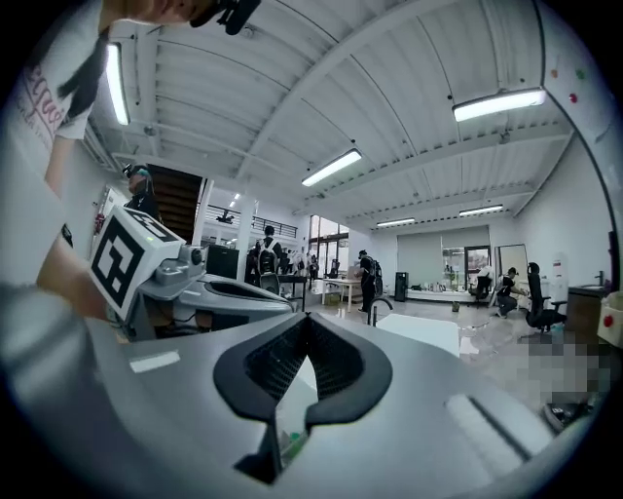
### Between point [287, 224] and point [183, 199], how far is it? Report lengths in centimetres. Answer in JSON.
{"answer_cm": 300.0}

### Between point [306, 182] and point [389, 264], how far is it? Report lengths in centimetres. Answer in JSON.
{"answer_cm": 415.4}

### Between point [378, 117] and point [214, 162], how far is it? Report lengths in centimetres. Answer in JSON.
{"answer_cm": 284.9}

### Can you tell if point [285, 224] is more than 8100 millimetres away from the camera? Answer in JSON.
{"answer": false}

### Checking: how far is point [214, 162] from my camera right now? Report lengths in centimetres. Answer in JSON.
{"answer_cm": 231.5}

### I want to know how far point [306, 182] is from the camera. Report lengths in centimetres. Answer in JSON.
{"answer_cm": 243.4}

